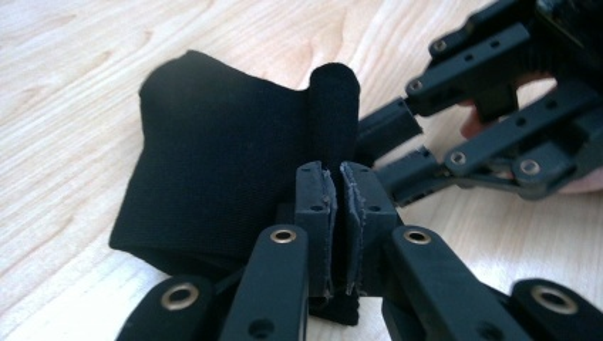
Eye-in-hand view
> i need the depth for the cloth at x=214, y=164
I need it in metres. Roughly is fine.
0.11 metres.
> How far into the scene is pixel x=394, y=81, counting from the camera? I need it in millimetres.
211 millimetres.
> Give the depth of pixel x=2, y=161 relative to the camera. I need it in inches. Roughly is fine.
6 inches.
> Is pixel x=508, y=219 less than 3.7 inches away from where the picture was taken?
No.
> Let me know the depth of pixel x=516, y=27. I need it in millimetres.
128 millimetres.
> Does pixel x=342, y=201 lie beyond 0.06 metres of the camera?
Yes.
